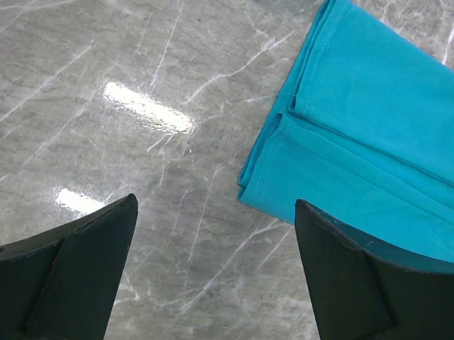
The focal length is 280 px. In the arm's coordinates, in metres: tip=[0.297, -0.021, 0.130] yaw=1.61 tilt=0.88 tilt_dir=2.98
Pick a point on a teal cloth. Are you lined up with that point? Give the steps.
Teal cloth: pixel (355, 141)
Spot straight below the gripper: (191, 186)
Error right in the image ~ 0.170 m
Error up in the image ~ 0.047 m
Image right, in the arm's axes = (cos(yaw), sin(yaw)) = (cos(1.61), sin(1.61)) = (-0.039, 0.999)
Image up, in the arm's axes = (-sin(yaw), cos(yaw)) = (-0.999, -0.039)
Move = error right * image right + error up * image up = 0.170 * (-0.039, 0.999) + 0.047 * (-0.999, -0.039) = (-0.054, 0.168) m
Target = tip + move = (0.297, -0.021) + (-0.054, 0.168) = (0.243, 0.147) m
Distance to move = sqrt((-0.054)**2 + 0.168**2) = 0.176 m
Lined up (within 0.02 m)? 0.176 >= 0.02, so no
